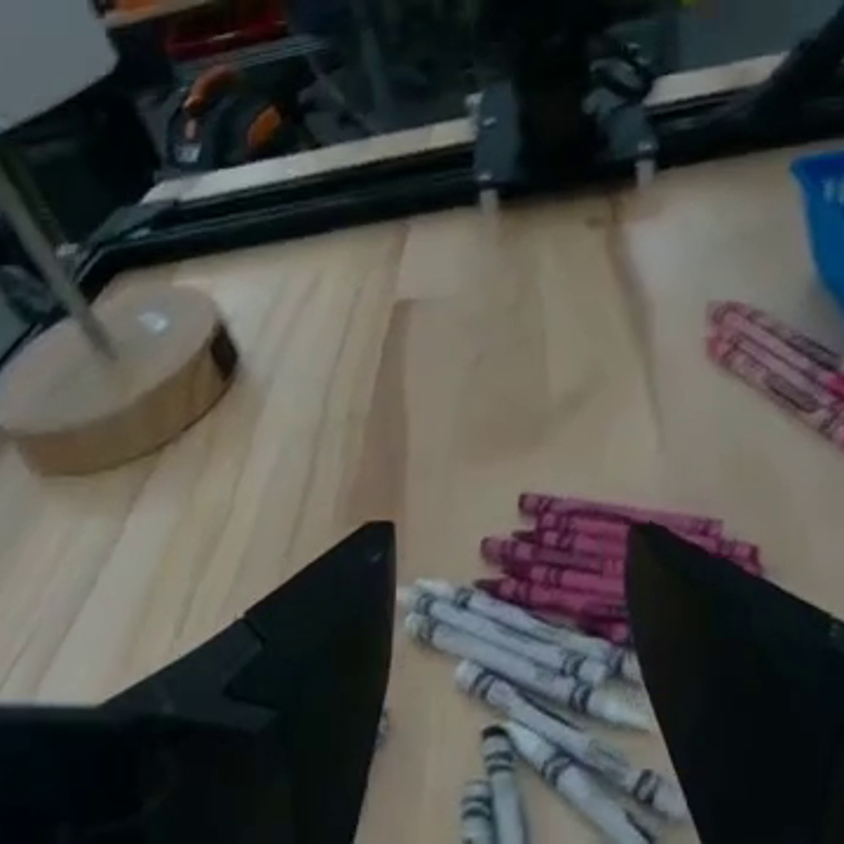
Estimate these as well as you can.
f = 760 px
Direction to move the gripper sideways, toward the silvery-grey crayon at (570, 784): right.
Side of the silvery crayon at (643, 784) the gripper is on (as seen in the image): left
